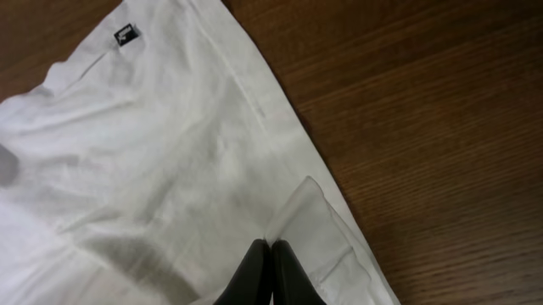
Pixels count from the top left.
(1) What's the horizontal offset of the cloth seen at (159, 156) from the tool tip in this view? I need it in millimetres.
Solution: left: 83 mm
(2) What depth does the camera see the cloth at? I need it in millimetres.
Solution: 205 mm
